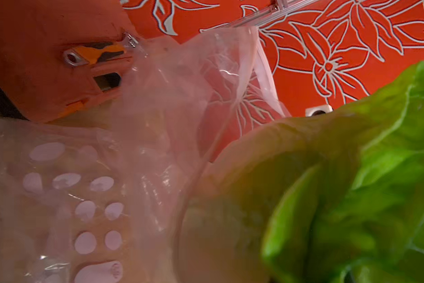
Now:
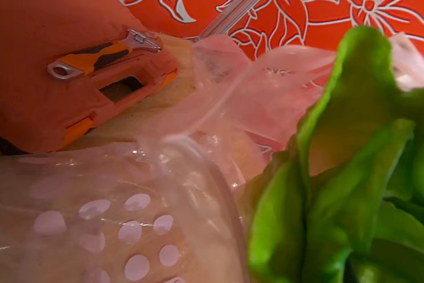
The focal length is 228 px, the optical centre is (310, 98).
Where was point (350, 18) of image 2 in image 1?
[312, 72]
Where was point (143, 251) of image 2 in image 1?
[92, 230]
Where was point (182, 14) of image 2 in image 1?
[168, 27]
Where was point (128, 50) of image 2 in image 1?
[123, 51]
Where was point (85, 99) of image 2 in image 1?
[84, 85]
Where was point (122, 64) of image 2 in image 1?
[116, 62]
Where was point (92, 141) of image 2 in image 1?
[70, 121]
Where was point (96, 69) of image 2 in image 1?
[97, 62]
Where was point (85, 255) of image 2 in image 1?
[46, 221]
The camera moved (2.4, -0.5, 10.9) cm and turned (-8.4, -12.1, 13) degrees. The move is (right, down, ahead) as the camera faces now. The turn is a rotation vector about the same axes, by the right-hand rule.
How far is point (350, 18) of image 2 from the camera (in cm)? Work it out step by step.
In image 1: (312, 72)
Lens distortion: small, but non-square pixels can throw off triangulation
Depth by eye: about 60.7 cm
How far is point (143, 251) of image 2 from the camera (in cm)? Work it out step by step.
In image 1: (92, 230)
Lens distortion: small, but non-square pixels can throw off triangulation
Depth by eye: about 28.9 cm
